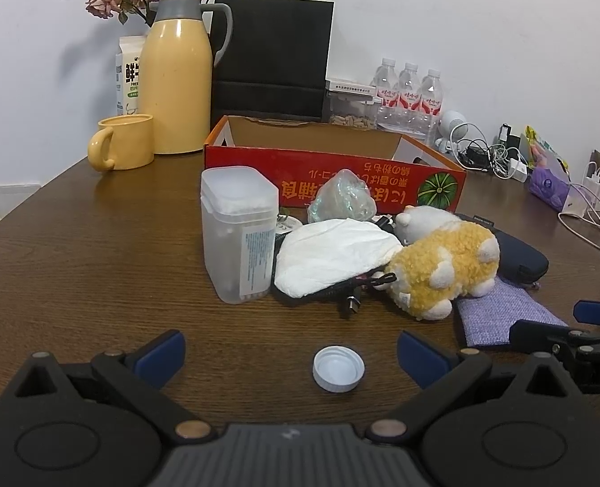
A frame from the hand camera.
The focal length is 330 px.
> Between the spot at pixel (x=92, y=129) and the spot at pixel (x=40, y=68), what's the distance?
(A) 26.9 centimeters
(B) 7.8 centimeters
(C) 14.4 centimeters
A
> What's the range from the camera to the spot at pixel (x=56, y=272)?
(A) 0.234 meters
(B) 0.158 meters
A
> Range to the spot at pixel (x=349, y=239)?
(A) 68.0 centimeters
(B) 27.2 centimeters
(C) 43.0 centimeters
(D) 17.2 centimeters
B
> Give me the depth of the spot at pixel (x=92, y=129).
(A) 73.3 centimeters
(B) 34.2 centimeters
A
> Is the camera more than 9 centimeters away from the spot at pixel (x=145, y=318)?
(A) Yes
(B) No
A
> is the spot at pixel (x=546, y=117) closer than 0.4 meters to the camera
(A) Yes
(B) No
B
